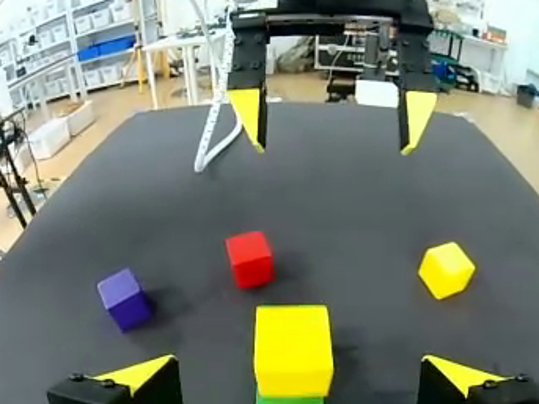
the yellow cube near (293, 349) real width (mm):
29
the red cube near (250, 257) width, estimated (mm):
30
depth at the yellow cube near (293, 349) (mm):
124
